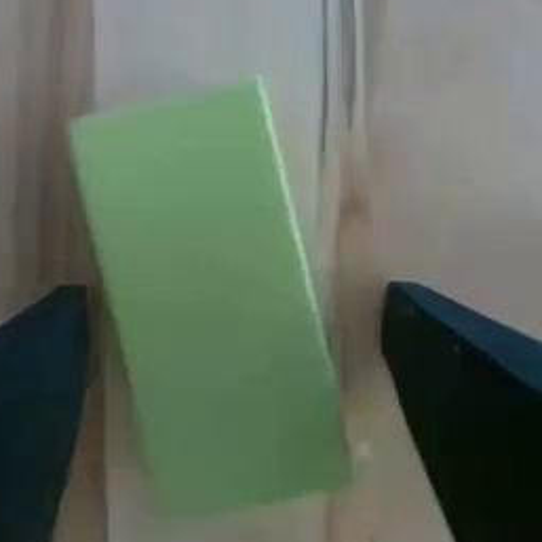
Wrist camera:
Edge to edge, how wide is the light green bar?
2.7cm

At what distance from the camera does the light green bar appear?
9.3cm

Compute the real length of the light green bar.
5.7cm

